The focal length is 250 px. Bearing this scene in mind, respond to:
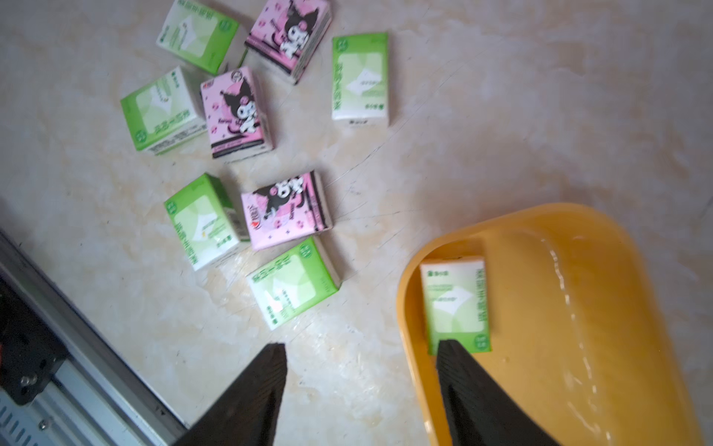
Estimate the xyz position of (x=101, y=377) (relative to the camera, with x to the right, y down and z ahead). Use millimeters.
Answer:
(-281, 160, 275)

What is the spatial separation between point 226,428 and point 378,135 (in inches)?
9.32

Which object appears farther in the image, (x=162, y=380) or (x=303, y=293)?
(x=162, y=380)

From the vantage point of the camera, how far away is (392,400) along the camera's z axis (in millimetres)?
241

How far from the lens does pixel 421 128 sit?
0.818ft

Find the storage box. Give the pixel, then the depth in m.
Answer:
[617,327], 0.186 m

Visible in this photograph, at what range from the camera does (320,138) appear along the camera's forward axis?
0.854 feet

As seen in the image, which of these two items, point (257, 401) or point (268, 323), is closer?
point (257, 401)

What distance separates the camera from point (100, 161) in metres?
0.287

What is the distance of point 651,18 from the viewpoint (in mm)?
231

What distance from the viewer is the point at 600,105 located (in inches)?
9.15

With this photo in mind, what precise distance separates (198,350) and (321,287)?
6.23 inches

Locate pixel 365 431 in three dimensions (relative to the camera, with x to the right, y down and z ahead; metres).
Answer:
(0.008, 0.191, 0.243)

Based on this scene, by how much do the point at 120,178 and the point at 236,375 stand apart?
0.800ft

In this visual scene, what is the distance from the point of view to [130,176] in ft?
0.927

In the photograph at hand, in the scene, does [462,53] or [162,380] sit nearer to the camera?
[462,53]

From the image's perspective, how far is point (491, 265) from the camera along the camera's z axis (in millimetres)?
233

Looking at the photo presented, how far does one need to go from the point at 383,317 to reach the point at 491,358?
4.05 inches
